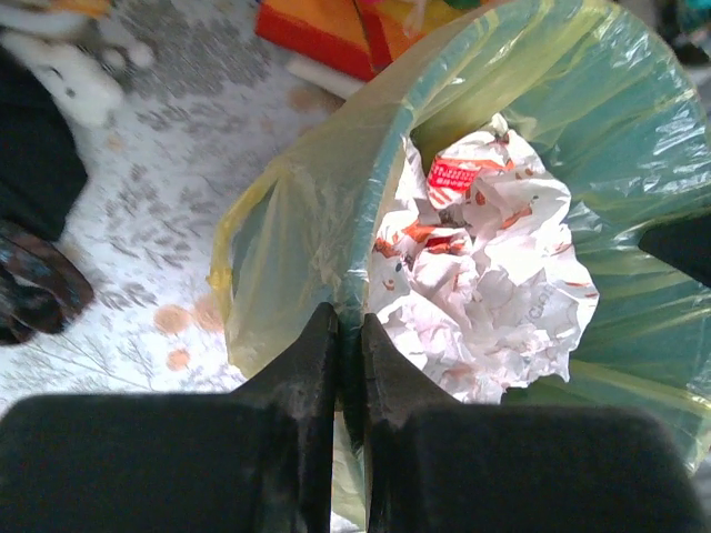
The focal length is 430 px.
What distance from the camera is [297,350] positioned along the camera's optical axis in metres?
0.102

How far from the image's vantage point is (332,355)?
3.94 inches

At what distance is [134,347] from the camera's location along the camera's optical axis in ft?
1.316

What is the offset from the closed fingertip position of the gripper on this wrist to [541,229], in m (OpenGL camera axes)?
(0.107, 0.041, -0.093)

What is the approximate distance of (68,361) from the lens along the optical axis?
0.380 m

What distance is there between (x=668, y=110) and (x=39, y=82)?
0.451 metres

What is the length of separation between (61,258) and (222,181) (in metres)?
0.159

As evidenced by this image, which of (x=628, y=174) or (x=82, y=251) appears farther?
(x=82, y=251)

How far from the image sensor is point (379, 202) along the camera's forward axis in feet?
0.415

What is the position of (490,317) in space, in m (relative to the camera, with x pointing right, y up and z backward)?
(0.078, -0.024, -0.247)

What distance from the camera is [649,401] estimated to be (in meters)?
0.256

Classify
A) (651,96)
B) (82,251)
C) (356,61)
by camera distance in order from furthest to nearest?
(356,61), (82,251), (651,96)

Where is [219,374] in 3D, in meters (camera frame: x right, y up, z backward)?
(-0.133, -0.099, -0.426)

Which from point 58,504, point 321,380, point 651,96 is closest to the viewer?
point 58,504

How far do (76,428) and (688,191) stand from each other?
299 mm

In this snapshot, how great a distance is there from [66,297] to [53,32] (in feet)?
0.704

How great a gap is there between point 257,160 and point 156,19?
0.166 meters

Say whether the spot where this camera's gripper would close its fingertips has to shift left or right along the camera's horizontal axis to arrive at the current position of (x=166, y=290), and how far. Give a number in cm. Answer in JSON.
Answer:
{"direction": "left", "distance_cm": 18.0}

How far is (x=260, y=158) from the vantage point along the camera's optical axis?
0.453 m

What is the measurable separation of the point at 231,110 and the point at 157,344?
9.71 inches

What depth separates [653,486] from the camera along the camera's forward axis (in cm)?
3.2

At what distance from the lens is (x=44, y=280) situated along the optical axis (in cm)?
35.1

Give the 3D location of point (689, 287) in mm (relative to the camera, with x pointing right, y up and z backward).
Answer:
(198, -8, -253)

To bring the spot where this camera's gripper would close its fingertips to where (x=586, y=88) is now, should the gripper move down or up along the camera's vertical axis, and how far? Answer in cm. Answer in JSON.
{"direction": "up", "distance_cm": 11.2}

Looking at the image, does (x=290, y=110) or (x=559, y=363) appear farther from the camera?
(x=290, y=110)

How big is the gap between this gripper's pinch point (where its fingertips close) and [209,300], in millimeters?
312

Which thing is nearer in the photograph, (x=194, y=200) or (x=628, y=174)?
(x=628, y=174)
